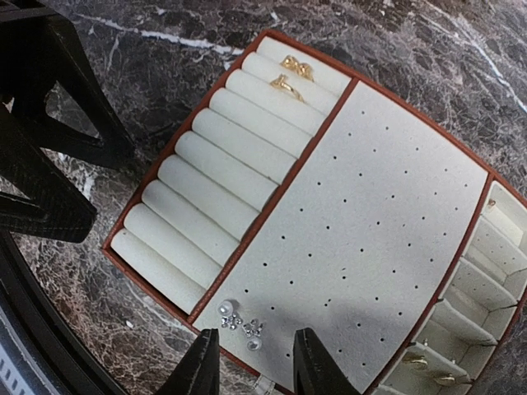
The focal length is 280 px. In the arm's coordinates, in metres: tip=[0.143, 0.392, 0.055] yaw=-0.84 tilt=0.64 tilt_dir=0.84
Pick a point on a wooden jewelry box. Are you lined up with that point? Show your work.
Wooden jewelry box: pixel (306, 202)
Spot straight below the gripper: (261, 325)
Gap right in the image ≈ 0.020 m
Gap up in the image ≈ 0.054 m
Image right, in the arm's axes = (cos(yaw), sin(yaw)) = (cos(-0.84), sin(-0.84)) = (0.667, -0.745)
Image up, in the arm's axes = (-sin(yaw), cos(yaw)) = (0.745, 0.667)
Move = gap right × image right + gap up × image up = 0.020 × (0.667, -0.745) + 0.054 × (0.745, 0.667) = (0.054, 0.021) m
New position = tip + move = (0.143, 0.392) + (0.054, 0.021) = (0.197, 0.413) m
Length of the move = √(0.054² + 0.021²) = 0.058 m
Lined up (within 0.02 m)? 0.058 ≥ 0.02, so no
